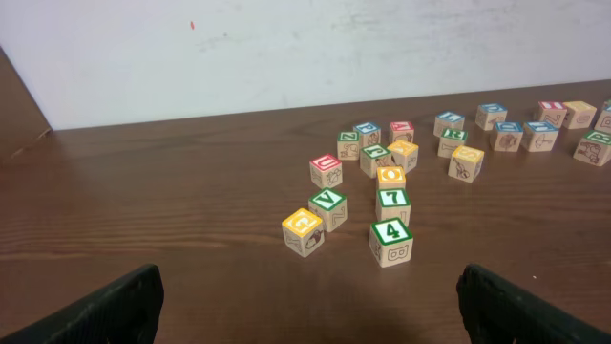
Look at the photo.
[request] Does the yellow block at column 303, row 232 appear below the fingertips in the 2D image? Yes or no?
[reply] no
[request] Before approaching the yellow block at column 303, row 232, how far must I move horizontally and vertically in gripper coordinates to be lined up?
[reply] left: 4 millimetres, down: 108 millimetres
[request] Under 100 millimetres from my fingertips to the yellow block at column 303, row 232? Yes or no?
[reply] no
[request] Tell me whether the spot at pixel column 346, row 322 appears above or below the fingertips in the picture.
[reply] below
